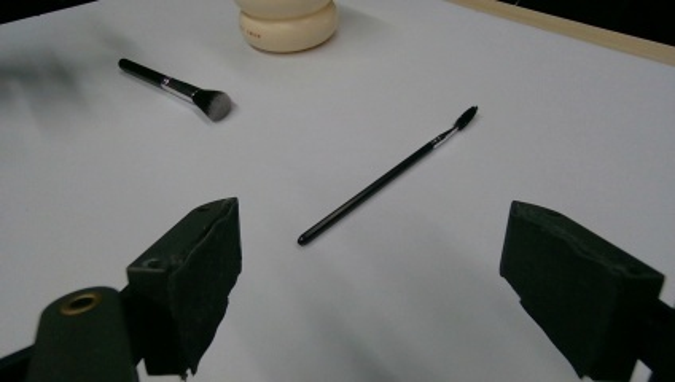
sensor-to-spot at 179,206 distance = 21.9 cm
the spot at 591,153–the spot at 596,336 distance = 20.4 cm
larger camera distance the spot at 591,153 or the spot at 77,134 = the spot at 77,134
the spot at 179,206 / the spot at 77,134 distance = 13.7 cm
